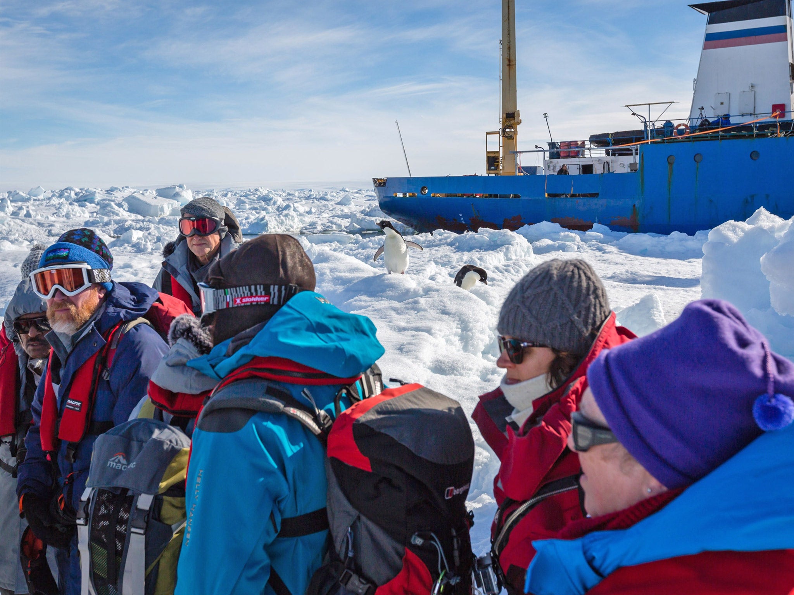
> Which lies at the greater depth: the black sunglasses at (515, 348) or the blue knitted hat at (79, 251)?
blue knitted hat
